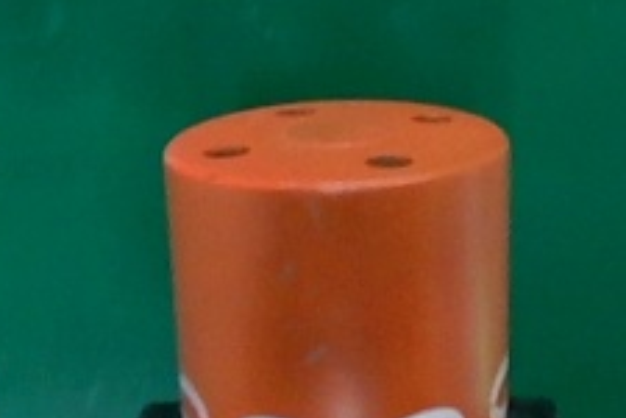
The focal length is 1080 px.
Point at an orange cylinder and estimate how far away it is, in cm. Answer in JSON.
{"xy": [338, 227], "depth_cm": 12.5}
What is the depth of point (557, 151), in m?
0.209
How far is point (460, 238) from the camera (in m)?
0.132
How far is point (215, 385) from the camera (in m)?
0.133
